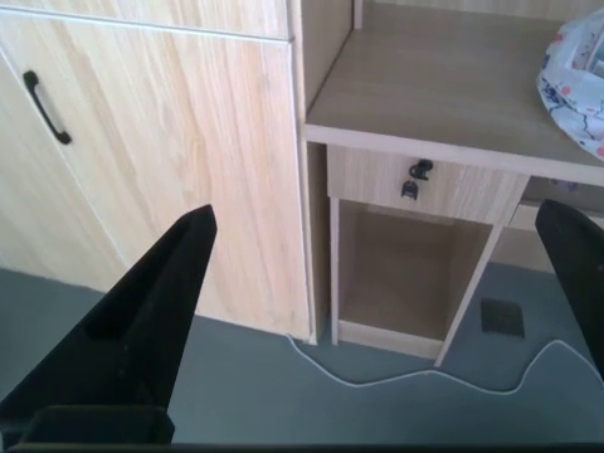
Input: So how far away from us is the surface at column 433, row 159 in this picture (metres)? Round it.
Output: About 0.55 m.
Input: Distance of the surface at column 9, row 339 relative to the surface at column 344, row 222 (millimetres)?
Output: About 937 mm.
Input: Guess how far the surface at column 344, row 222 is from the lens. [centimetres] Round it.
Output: About 79 cm.
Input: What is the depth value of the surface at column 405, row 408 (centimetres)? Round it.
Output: About 96 cm.
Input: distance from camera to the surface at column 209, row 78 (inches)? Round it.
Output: About 22 in.
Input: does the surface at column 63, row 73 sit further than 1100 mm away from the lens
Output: No.
